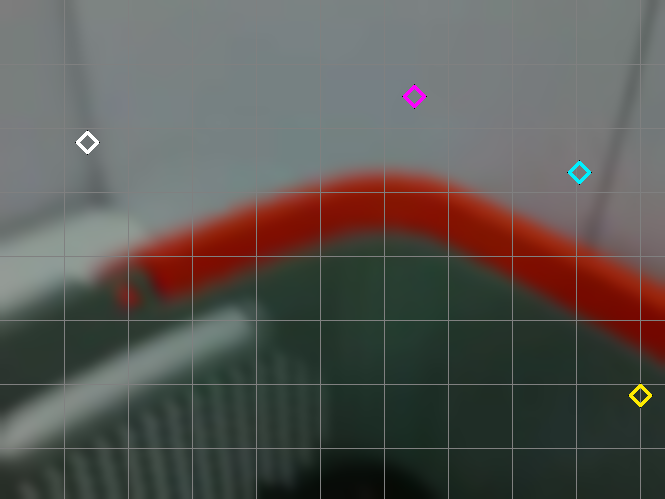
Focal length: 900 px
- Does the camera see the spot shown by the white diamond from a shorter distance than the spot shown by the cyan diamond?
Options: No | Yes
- No
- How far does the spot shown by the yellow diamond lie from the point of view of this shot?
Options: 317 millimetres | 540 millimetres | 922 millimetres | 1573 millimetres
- 317 millimetres
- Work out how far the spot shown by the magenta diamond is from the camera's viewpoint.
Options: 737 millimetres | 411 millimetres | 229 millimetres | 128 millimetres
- 411 millimetres
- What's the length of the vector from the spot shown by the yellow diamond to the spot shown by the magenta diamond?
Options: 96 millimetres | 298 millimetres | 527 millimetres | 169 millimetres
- 169 millimetres
